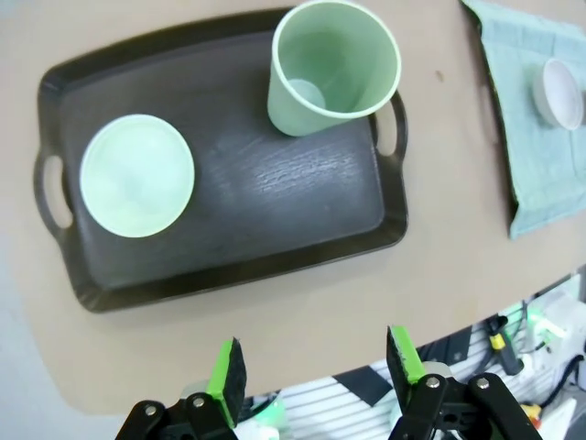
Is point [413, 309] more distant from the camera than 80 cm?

no

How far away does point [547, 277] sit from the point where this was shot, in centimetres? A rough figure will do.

49

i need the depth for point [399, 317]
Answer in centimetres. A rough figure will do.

44

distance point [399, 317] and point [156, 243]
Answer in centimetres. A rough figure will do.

34

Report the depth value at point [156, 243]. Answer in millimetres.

336

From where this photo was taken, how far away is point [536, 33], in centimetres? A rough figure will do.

38

